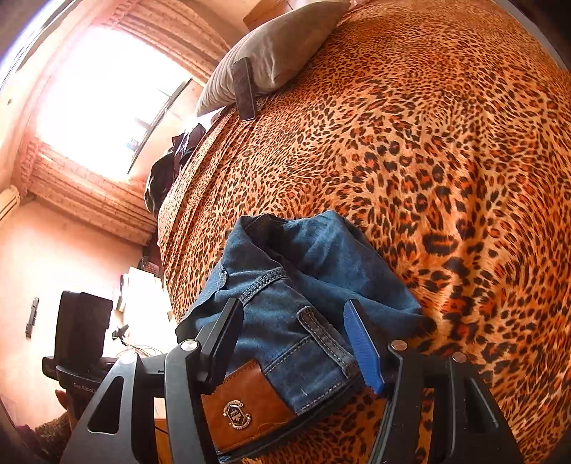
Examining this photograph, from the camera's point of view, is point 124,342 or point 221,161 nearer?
point 221,161

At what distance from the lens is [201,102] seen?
0.59 m

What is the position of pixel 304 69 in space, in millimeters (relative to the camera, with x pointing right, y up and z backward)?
(33, 432, -415)

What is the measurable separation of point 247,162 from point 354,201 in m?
0.26

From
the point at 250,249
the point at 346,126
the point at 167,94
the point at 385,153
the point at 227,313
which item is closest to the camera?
the point at 227,313

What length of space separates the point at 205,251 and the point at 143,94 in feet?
9.78

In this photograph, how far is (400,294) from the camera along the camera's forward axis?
0.471 feet

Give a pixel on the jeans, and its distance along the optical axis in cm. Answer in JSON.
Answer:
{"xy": [307, 286], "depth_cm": 16.5}

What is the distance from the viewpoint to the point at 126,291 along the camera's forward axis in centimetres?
163.3

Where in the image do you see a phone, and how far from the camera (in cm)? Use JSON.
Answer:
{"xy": [244, 89], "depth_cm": 42.3}

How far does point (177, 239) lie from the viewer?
1.610ft

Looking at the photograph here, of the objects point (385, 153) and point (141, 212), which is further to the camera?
point (141, 212)

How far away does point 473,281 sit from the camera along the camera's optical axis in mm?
120

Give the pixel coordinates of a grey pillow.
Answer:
[275, 50]

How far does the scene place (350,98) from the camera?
0.922 ft

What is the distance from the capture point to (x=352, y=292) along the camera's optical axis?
6.05 inches

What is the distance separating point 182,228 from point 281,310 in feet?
1.48

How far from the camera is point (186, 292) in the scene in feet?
1.24

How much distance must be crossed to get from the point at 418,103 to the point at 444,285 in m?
0.23

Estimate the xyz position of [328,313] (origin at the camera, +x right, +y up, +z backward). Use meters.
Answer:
(0.027, -0.049, -0.150)
